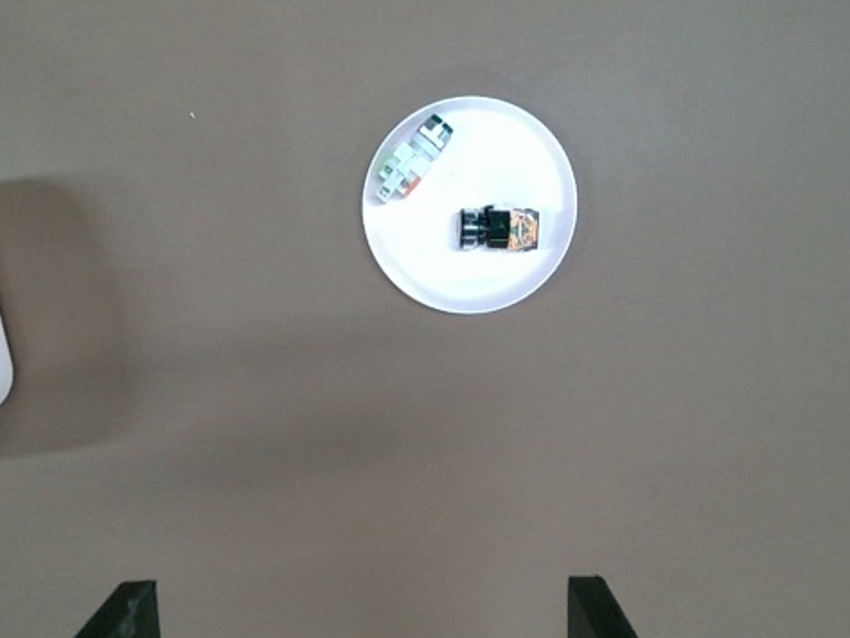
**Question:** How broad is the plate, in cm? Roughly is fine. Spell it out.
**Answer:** Eighteen centimetres.

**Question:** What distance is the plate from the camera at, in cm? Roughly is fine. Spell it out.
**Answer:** Sixty centimetres.

